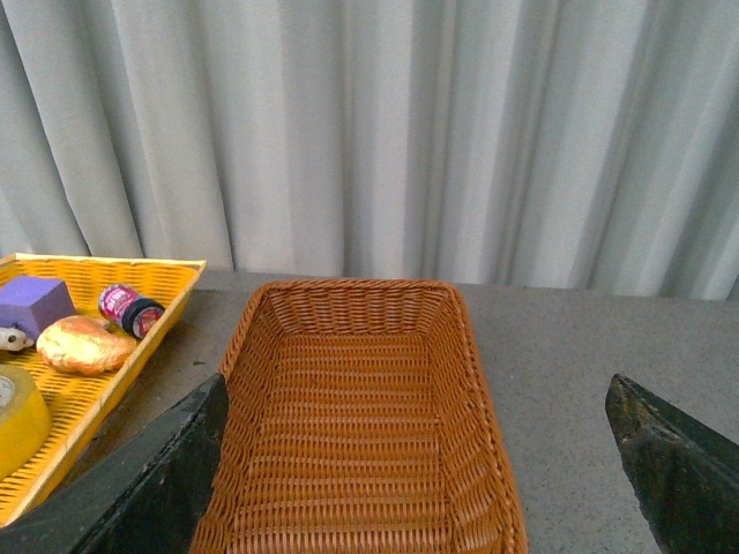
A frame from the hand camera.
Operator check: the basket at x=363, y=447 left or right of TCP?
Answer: Left
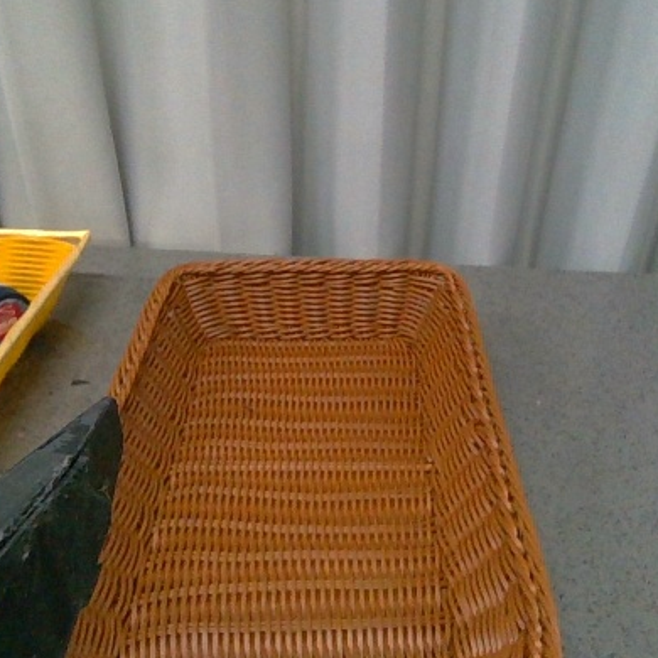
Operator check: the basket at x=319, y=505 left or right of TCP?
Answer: Left
